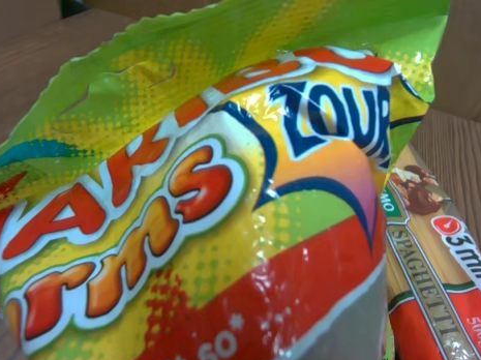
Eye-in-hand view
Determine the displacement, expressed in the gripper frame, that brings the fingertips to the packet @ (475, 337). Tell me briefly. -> Roughly 11.4cm to the right, 7.1cm down and 4.7cm forward.
